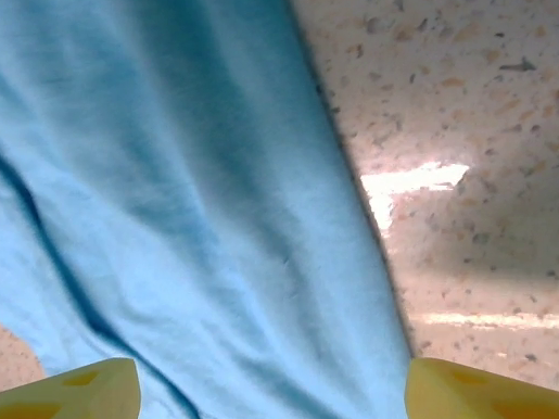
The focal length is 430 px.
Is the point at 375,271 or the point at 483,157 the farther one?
the point at 375,271

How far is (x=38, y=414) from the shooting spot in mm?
69

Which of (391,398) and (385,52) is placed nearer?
(385,52)

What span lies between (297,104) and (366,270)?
0.046 metres

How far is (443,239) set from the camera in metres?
0.101

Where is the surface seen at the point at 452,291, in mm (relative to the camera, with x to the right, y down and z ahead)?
(44, 21, 108)

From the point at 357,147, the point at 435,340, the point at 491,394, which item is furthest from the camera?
the point at 435,340

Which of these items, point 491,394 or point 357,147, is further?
point 357,147

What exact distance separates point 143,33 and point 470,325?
10.7cm

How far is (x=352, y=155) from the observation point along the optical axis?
9.7 centimetres

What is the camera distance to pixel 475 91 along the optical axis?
8.1 centimetres

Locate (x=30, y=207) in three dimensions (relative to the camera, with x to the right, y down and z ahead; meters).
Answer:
(-0.089, -0.001, 0.149)

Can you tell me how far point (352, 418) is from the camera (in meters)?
0.145

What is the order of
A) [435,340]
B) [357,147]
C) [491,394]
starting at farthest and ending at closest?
[435,340] → [357,147] → [491,394]

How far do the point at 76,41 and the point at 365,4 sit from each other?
7.1 cm

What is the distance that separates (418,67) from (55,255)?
0.137 metres

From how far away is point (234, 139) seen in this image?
10.2 centimetres

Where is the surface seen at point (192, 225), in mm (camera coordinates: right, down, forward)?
(-25, 5, 121)

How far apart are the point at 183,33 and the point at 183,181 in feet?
0.126

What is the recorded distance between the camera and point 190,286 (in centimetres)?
13.1

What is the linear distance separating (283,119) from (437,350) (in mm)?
78

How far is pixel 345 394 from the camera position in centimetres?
13.9

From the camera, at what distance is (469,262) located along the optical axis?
10.1 cm
